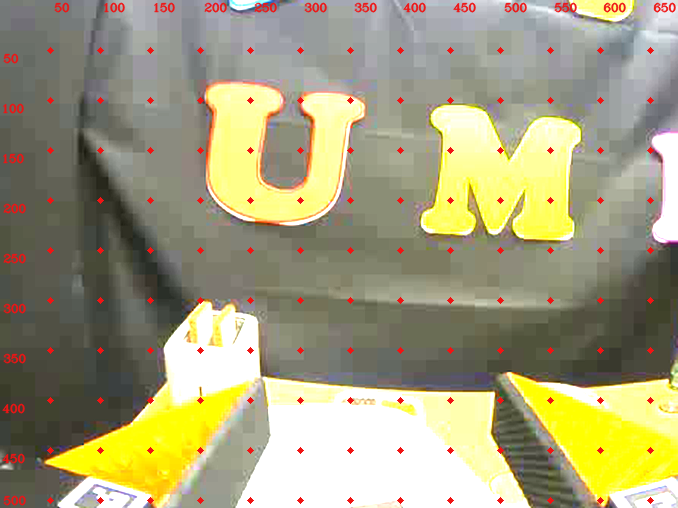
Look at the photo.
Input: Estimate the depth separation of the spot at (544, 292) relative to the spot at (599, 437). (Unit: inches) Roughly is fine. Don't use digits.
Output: Thirty-three inches.
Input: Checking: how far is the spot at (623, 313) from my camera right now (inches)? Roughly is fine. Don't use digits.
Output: Thirty-seven inches.
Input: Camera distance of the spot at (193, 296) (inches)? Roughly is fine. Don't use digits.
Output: Thirty-six inches.
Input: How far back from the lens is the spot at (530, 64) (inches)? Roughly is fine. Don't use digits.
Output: Thirty-four inches.
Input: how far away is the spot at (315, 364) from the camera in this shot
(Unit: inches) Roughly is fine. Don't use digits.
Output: Thirty-seven inches.
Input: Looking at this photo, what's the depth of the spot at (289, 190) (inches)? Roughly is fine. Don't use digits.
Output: Thirty-six inches.
